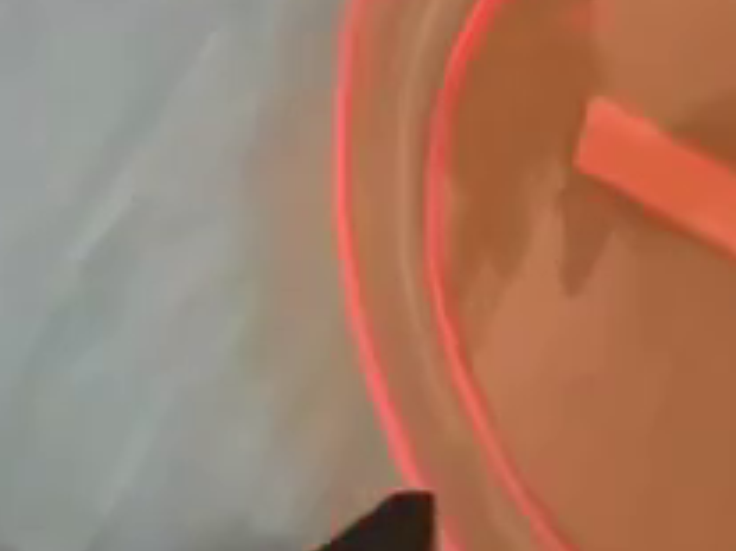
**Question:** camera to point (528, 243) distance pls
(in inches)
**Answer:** 5.6 in

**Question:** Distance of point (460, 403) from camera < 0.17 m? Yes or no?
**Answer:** yes

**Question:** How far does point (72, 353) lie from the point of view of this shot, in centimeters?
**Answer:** 11.5 cm

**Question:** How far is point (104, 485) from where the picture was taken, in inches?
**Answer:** 4.4 in

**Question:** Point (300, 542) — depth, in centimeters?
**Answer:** 11.8 cm

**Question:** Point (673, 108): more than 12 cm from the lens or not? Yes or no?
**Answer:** yes

